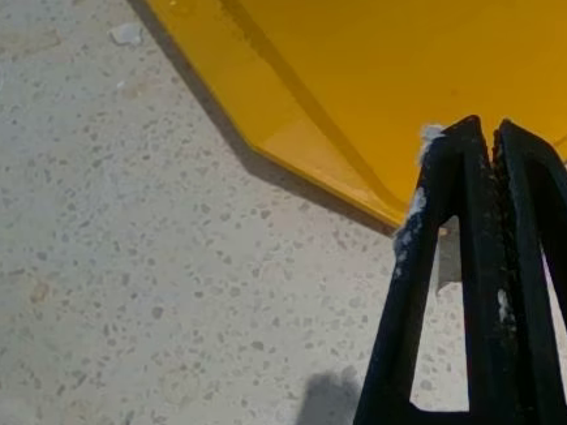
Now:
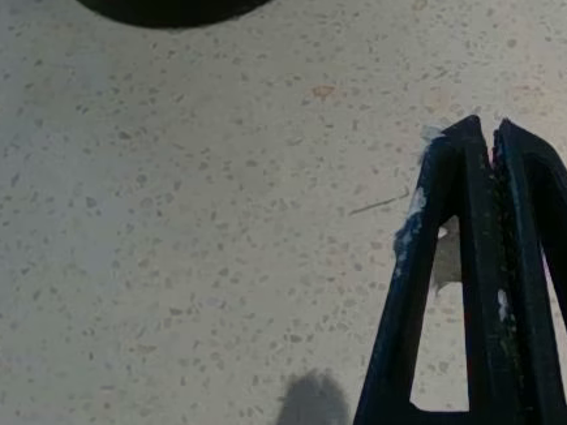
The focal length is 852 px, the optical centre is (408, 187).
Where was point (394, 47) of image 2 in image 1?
[16, 362]
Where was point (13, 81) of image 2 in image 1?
out of view
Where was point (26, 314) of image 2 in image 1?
out of view
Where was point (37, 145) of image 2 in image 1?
out of view
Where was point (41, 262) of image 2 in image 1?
out of view
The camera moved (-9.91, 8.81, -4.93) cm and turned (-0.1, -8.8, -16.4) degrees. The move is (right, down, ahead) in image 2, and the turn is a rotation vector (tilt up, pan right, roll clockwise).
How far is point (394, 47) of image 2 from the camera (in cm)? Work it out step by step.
In image 1: (16, 362)
Lens distortion: small
Corrected for the turn = (16, 362) rotated by (0.1, 8.8, 16.4) degrees = (133, 257)
Disparity in x = 133 - 394 = -261 px
Pixels from centre = 133 - 408 = -275 px
Depth = (focal length · move right - pixels from centre · move ahead) / disparity = (852 · (-9.91) - (-275) · (-4.93)) / (-261) = (-8443.32 - 1355.75) / (-261) = -9799.07 / (-261) = 37.5 cm
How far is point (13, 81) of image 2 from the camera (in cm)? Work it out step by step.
In image 1: out of view, so can't triangulate
Estimated depth ≈ 36.1 cm
